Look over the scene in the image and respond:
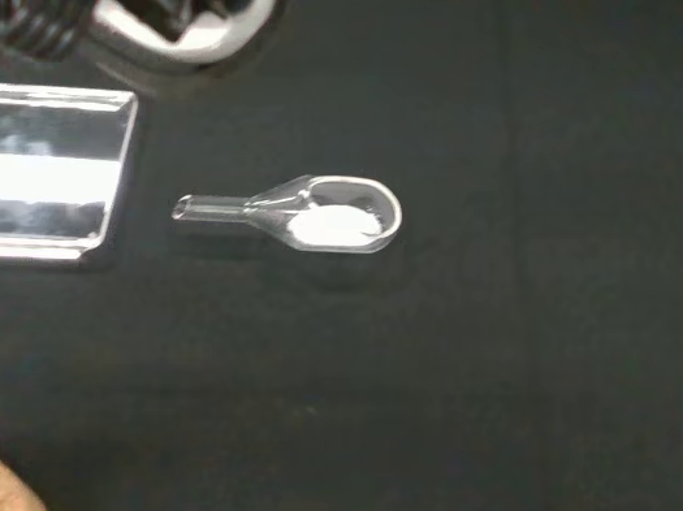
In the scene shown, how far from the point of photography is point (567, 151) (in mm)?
419

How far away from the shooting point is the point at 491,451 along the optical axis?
0.333 metres

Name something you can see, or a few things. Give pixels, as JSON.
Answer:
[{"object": "small clear scoop-shaped weighing funnel", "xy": [307, 213]}, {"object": "clear plastic test-tube rack", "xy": [35, 172]}]

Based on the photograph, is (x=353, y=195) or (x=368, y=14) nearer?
(x=353, y=195)

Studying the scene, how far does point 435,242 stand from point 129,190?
0.153 meters

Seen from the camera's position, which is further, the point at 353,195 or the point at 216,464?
the point at 353,195

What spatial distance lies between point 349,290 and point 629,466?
143 mm

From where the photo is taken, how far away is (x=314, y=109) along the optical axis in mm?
429

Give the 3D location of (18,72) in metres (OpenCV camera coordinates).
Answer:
(-0.172, -0.098, 0.434)

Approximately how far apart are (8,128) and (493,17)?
0.907 feet

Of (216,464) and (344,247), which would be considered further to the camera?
(344,247)

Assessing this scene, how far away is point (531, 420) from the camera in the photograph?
340mm

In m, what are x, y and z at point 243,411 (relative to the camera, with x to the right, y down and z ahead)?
(-0.041, 0.066, 0.340)

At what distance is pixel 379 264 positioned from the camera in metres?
0.379

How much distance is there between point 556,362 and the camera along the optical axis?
355 mm

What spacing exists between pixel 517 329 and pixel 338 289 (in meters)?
0.084

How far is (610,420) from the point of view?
0.341 meters

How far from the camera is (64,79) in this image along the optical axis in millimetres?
432
